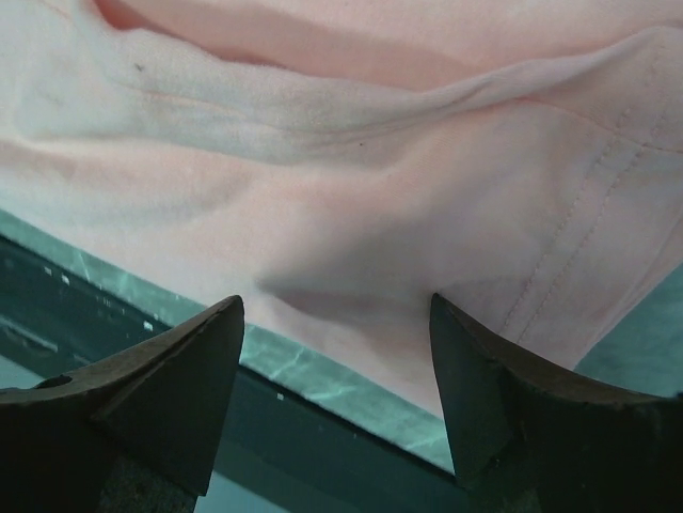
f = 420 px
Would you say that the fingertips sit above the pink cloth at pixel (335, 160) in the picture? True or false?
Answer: False.
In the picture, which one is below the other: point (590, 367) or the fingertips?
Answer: Point (590, 367).
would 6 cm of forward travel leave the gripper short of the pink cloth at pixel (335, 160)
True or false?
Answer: False.
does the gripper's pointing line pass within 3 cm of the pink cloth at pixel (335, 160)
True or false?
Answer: False.
